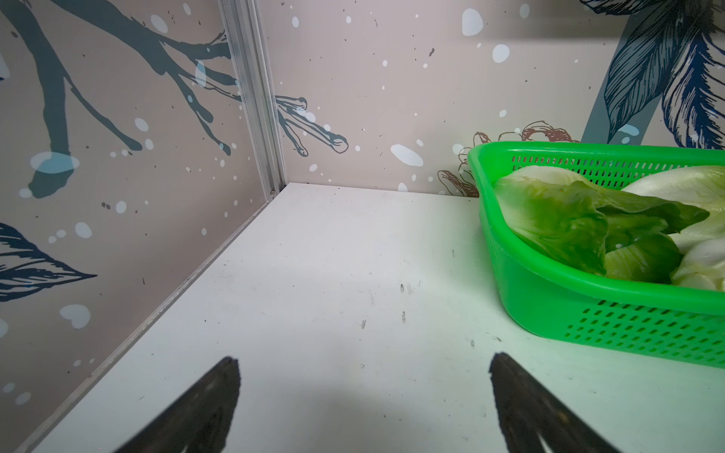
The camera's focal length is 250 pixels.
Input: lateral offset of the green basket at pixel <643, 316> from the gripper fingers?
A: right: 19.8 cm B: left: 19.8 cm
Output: A
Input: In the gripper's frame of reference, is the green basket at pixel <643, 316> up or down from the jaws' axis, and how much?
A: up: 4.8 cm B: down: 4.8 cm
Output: B
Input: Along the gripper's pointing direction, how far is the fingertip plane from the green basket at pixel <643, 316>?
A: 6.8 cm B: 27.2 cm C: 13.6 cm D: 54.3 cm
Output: A
